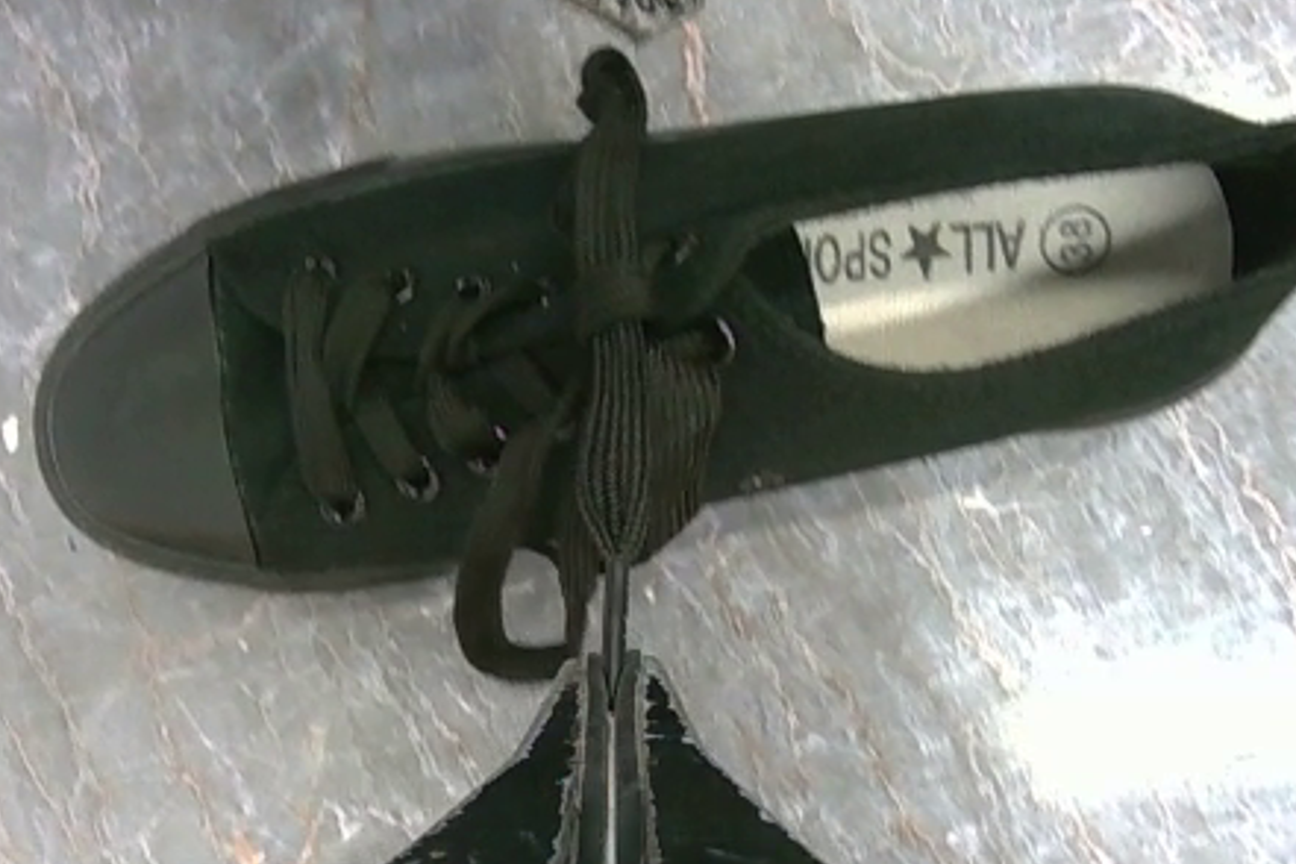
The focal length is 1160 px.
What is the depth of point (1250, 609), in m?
0.238
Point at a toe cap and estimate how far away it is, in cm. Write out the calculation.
Location: (130, 421)
Opposite edges: (113, 291), (156, 561)
Size in the image = √((156 - 113)² + (561 - 291)²) = 273 px
True size ≈ 5.6 cm
Depth = focal length × true size / size in the image = 1160 × 5.6 / 273 = 23.8 cm
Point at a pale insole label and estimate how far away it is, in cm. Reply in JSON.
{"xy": [1027, 265], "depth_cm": 22.4}
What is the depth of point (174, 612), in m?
0.284
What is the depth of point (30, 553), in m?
0.290
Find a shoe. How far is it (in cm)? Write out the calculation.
Location: (392, 368)
Opposite edges: (122, 554), (1192, 103)
Size in the image = √((1192 - 122)² + (554 - 103)²) = 1161 px
True size ≈ 22.0 cm
Depth = focal length × true size / size in the image = 1160 × 22.0 / 1161 = 22.0 cm
